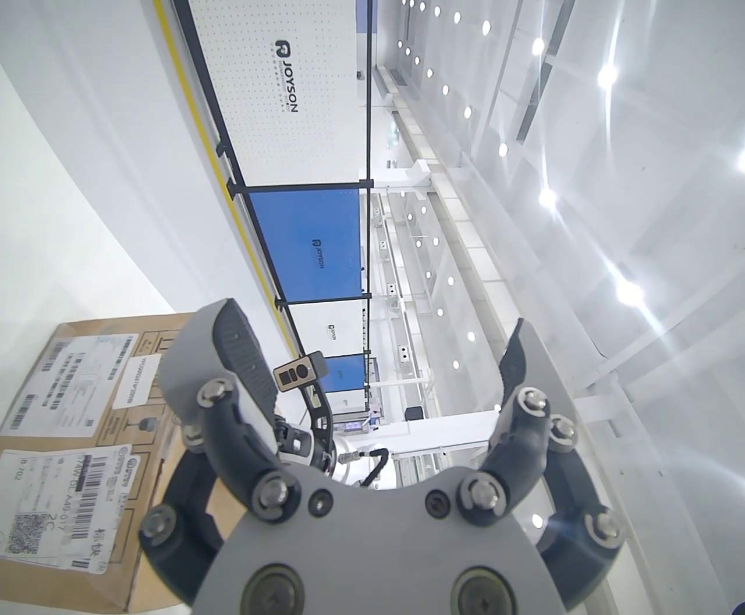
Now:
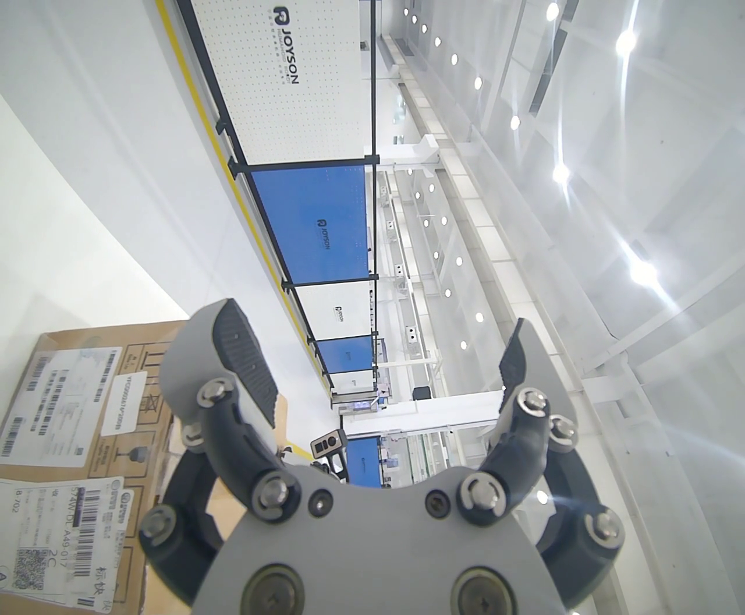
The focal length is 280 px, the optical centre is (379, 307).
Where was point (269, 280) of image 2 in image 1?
[263, 298]
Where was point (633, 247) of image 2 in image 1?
[619, 268]
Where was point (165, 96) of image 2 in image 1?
[169, 120]
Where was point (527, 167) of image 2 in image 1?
[515, 192]
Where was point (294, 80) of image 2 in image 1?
[294, 109]
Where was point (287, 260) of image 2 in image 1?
[281, 279]
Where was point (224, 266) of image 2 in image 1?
[219, 283]
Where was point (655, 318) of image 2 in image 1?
[642, 337]
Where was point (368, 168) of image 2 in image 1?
[362, 190]
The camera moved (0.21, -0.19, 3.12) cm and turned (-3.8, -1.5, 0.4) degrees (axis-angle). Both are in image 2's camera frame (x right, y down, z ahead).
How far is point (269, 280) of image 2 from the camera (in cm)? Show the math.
Same point in image 1: (263, 298)
Lens distortion: small
Corrected for the turn = (263, 298) rotated by (3.8, 1.5, -0.4) degrees = (271, 280)
Disparity in x = 271 - 269 = 2 px, too small to triangulate
Estimated depth ≈ 286.8 cm
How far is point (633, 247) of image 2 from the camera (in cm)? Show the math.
Same point in image 1: (619, 268)
Lens distortion: too large to triangulate
Estimated depth ≈ 426.9 cm
